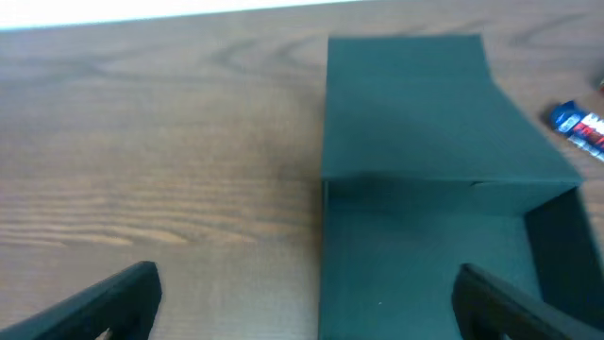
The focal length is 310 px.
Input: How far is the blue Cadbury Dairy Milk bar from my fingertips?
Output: 36.6 centimetres
